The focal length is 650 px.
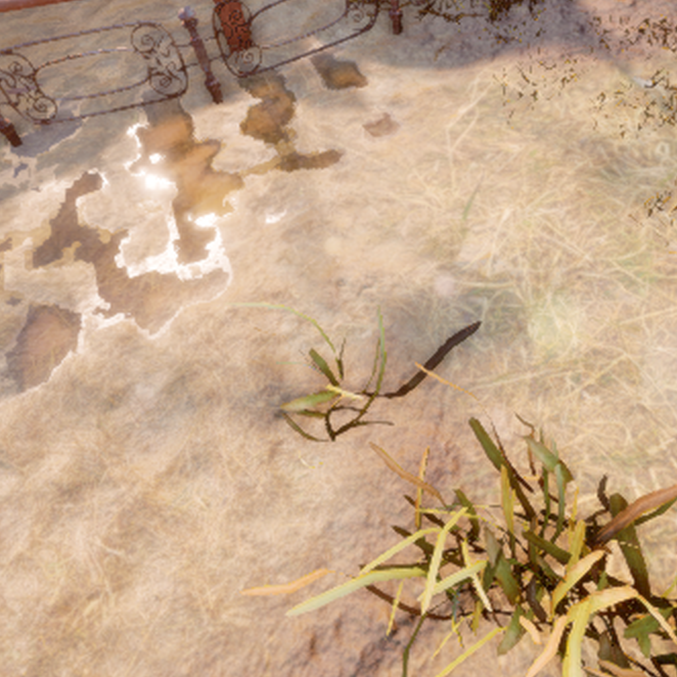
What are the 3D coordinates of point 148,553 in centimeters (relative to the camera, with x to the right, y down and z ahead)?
(-105, 118, 394)

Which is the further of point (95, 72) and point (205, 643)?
point (95, 72)

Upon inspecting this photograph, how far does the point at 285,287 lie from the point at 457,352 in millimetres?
1351

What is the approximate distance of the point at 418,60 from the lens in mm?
6154

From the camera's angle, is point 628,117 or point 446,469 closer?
point 446,469

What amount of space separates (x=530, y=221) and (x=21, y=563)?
389 cm

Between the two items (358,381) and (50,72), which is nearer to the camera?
(358,381)

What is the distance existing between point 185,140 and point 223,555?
386 cm

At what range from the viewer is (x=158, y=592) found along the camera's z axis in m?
3.80

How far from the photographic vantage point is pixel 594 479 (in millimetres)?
3627

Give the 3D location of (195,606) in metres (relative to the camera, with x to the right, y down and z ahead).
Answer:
(-0.74, 1.38, 3.70)

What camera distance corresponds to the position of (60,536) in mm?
4109

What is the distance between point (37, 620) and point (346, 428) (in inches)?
75.8

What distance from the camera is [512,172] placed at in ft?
16.2

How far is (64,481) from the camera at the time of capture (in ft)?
14.0

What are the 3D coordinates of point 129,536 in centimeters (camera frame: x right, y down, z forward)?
(-118, 110, 401)

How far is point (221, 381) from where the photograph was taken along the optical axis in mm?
4460

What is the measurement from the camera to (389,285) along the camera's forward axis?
4573mm

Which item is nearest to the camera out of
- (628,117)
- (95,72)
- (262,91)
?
(628,117)

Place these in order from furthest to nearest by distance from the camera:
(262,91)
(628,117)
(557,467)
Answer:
(262,91)
(628,117)
(557,467)

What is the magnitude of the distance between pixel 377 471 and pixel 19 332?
2971mm

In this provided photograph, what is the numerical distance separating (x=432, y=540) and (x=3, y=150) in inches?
216

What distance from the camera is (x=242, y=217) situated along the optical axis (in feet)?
17.6
